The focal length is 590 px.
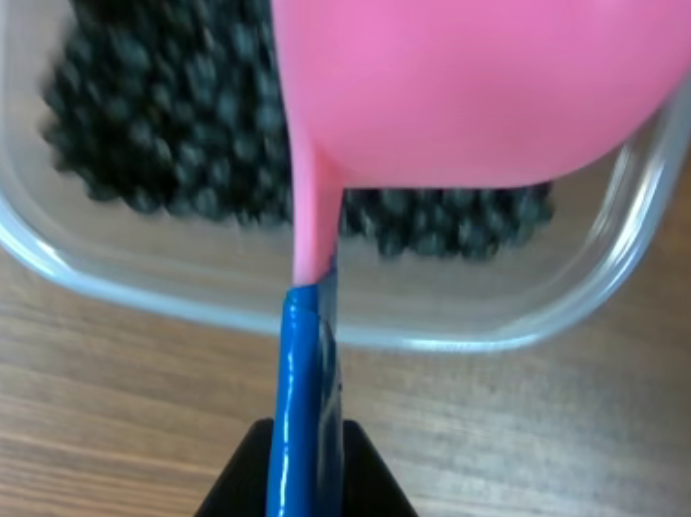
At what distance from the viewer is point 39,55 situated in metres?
0.14

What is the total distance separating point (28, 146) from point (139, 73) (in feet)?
0.11

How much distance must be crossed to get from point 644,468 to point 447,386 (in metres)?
0.09

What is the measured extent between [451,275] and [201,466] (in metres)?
0.14

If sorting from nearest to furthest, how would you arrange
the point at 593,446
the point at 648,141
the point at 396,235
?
the point at 396,235
the point at 648,141
the point at 593,446

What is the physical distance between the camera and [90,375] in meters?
0.22

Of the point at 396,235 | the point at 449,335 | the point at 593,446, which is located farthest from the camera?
the point at 593,446

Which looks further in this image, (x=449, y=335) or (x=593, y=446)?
(x=593, y=446)

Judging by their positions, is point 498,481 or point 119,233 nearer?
point 119,233

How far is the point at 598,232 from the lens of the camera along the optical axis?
212 mm

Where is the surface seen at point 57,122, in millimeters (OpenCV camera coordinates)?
(-75, -35, 148)

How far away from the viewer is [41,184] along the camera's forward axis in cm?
13.5

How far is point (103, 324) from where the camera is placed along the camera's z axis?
213 mm

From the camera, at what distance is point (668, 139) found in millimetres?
206

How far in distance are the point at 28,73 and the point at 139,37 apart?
29 millimetres

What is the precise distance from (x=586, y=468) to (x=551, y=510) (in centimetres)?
2.4

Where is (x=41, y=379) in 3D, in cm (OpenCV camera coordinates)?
(-11.6, 4.6, 21.9)

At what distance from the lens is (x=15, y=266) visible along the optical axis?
204 mm

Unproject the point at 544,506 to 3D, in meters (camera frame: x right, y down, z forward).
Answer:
(0.082, 0.103, 0.255)

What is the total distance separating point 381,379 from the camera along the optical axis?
229mm

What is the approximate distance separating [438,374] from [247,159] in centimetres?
11.7

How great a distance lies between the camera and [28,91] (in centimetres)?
13.7
